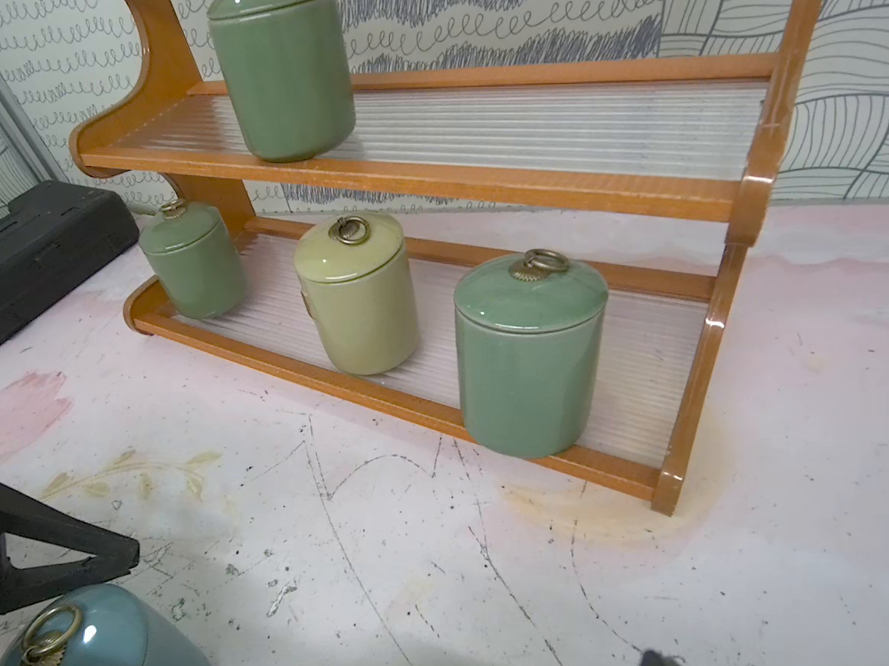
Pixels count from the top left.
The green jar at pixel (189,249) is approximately 7cm in width.
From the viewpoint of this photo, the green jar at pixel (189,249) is 44cm away.
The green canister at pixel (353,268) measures 8cm across.
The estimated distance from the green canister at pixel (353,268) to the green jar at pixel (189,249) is 18cm.
